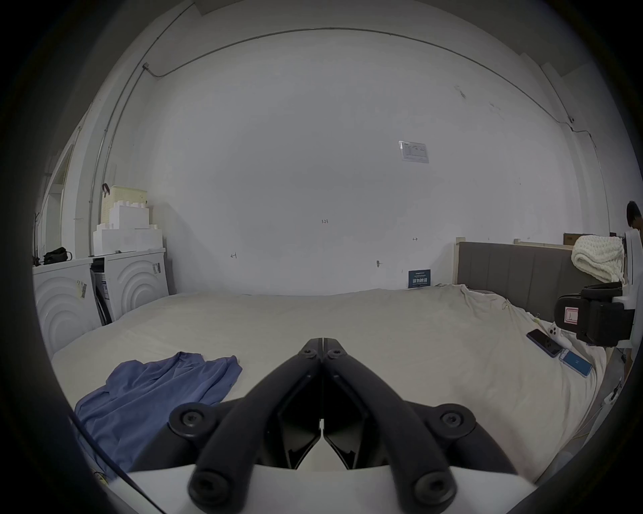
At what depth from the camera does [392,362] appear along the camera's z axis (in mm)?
453

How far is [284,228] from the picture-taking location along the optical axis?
120.6 centimetres

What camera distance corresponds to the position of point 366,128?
1115mm

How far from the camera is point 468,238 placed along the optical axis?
3.829ft

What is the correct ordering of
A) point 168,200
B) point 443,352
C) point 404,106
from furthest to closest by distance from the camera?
point 168,200 > point 404,106 > point 443,352

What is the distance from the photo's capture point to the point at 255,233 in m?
1.215

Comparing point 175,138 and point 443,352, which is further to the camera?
point 175,138

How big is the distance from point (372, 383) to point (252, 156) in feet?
4.684

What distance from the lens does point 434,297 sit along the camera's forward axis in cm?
91.3

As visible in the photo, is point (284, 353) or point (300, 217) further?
point (300, 217)

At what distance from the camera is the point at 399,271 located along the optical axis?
3.973 ft

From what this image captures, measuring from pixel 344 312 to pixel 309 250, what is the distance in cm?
50.4

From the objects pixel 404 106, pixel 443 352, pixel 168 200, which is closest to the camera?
pixel 443 352

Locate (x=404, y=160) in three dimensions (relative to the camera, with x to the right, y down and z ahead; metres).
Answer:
(0.574, -0.682, 1.134)

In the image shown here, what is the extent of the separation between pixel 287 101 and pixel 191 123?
0.893m

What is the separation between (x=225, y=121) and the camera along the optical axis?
3.706ft

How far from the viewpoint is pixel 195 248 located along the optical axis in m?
1.240

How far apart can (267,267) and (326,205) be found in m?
0.563

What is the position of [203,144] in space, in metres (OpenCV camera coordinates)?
(-0.953, -0.909, 1.154)

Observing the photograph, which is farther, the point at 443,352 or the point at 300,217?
the point at 300,217

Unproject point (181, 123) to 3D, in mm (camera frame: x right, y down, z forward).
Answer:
(-1303, -1238, 1133)

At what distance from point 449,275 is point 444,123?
1.234 m

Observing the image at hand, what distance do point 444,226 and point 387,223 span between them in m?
0.452
